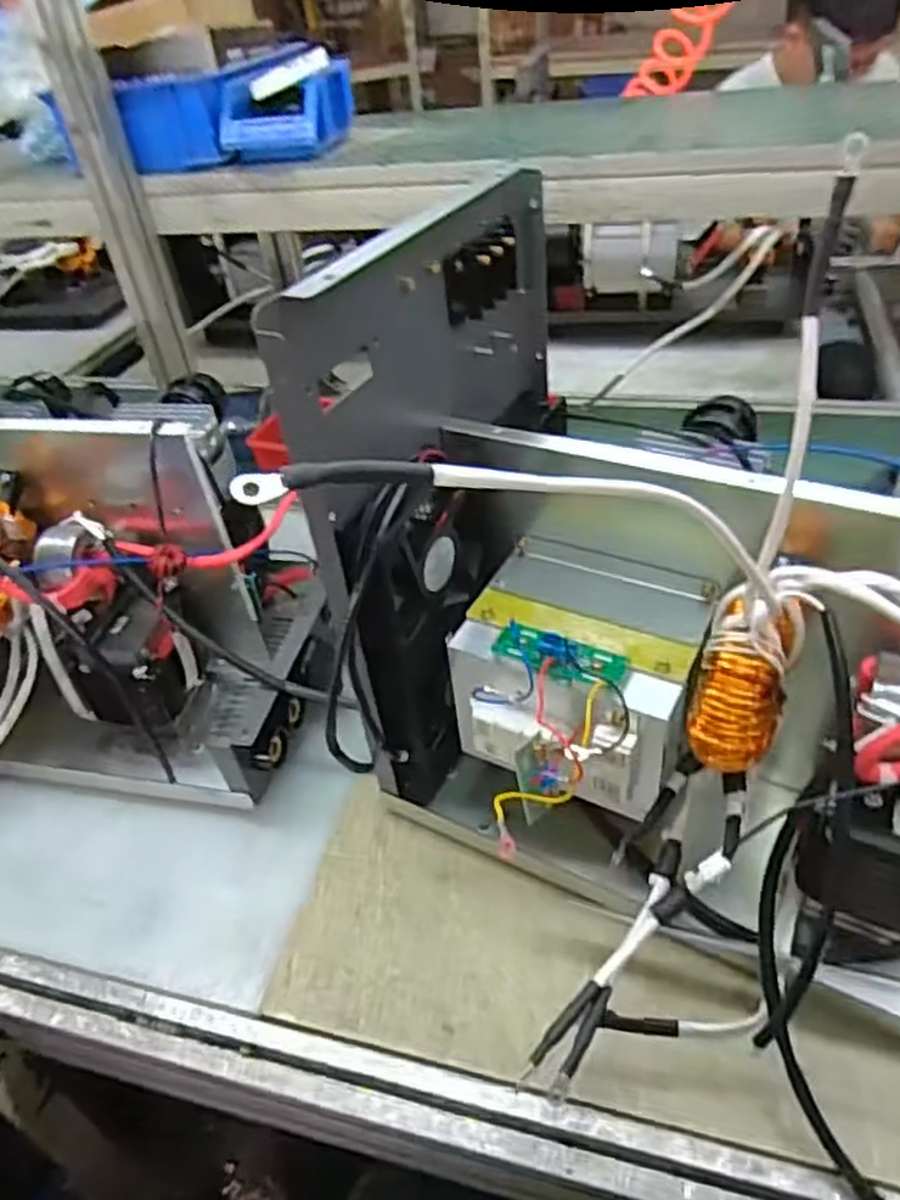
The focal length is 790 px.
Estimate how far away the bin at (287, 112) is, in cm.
84.2
